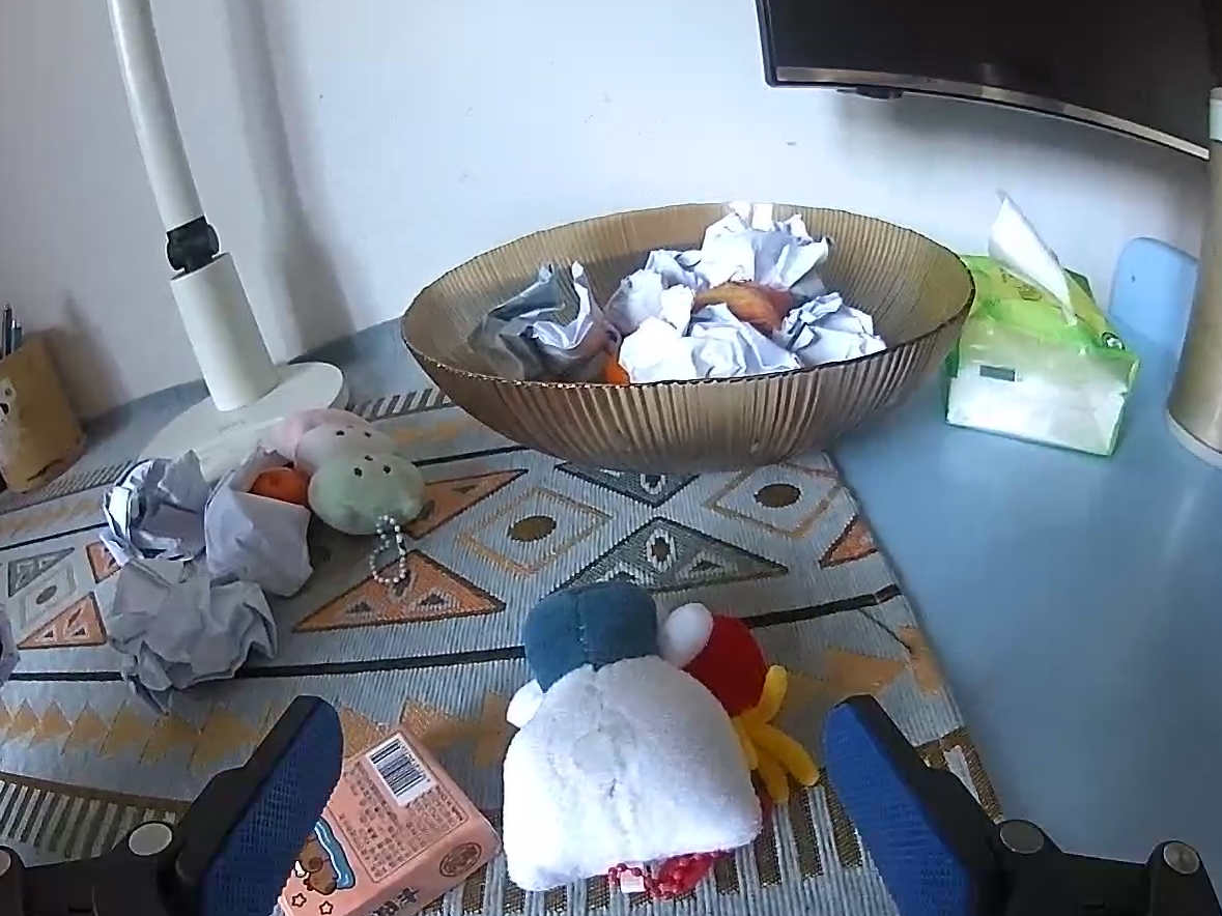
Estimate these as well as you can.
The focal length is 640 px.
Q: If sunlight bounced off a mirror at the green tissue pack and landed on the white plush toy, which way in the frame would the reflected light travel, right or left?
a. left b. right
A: a
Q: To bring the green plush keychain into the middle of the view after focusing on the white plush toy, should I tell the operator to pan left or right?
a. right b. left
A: b
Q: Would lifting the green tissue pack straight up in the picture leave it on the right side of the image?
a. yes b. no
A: a
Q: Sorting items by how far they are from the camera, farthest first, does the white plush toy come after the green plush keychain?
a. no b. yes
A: b
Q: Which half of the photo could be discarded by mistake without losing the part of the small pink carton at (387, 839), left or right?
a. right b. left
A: a
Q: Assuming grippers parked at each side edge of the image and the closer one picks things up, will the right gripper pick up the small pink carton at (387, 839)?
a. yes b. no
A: b
